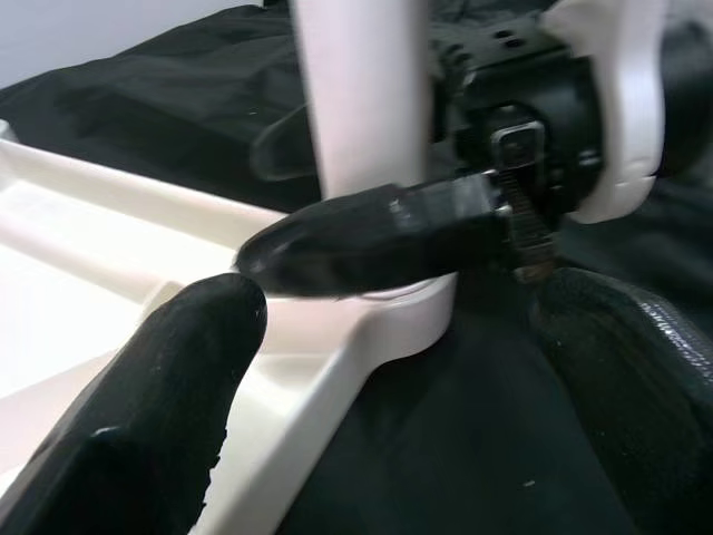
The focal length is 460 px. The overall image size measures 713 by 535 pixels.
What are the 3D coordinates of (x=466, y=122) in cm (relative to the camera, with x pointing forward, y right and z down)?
(12.6, 2.8, -4.0)

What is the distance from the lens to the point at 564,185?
0.408 feet

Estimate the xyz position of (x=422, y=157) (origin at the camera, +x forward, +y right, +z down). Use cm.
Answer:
(14.6, 1.9, -3.5)

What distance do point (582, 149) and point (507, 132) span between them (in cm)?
2.2

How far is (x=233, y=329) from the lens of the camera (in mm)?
82

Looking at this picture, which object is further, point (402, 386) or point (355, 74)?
point (402, 386)

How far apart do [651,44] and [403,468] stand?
141 millimetres

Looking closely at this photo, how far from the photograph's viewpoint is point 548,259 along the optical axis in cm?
11.2

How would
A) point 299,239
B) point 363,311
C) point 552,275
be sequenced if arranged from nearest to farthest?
1. point 552,275
2. point 299,239
3. point 363,311

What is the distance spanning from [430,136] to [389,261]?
0.178 feet

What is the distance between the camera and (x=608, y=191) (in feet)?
0.409

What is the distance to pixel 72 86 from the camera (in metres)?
0.423

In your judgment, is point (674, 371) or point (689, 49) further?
point (689, 49)

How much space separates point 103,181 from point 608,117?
0.775 feet

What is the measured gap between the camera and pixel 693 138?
0.123 m

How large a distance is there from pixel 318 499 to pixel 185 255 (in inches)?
5.12

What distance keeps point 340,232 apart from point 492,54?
66mm

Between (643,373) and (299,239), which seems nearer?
(643,373)

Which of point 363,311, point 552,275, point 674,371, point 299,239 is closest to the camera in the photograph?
point 674,371

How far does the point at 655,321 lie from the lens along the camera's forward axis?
0.223ft

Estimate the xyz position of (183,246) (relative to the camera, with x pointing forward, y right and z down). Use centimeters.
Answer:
(22.6, -8.9, -0.9)

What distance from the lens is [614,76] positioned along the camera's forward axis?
0.113 m

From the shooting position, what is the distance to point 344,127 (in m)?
0.138
